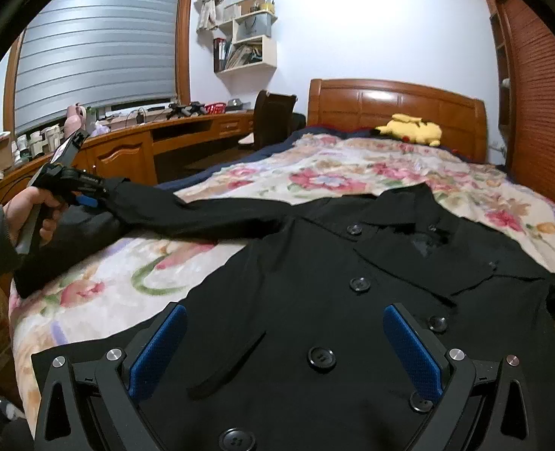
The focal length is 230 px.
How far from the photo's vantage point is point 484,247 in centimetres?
28.1

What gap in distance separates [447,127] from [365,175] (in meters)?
1.391

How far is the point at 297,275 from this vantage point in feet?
0.815

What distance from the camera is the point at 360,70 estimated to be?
5.336 feet

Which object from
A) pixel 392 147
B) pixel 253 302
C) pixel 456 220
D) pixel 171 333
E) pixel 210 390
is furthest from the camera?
pixel 392 147

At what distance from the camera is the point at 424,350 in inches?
2.57

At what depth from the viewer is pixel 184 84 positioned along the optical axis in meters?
1.722

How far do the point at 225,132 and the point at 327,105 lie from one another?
0.900 meters

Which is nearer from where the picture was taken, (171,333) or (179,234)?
(171,333)

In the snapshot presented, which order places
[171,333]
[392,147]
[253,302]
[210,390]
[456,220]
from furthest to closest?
[392,147], [456,220], [253,302], [210,390], [171,333]

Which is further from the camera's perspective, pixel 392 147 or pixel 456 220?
pixel 392 147

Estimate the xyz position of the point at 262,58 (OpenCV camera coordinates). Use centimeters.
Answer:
(-15.2, -152.5, 174.7)

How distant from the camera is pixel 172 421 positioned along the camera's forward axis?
0.367 ft

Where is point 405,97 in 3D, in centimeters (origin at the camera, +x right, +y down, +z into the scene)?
(102.2, -107.1, 150.3)

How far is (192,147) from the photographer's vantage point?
1.514m

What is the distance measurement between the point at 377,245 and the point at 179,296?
258 millimetres

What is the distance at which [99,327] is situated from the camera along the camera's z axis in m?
0.192

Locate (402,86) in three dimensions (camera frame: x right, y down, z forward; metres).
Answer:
(1.005, -1.179, 1.492)

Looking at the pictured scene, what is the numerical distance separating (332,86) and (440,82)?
0.971m

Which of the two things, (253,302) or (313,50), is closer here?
(253,302)

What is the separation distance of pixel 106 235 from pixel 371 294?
1.465ft

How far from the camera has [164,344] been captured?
8.1cm

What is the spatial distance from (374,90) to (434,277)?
192.5cm
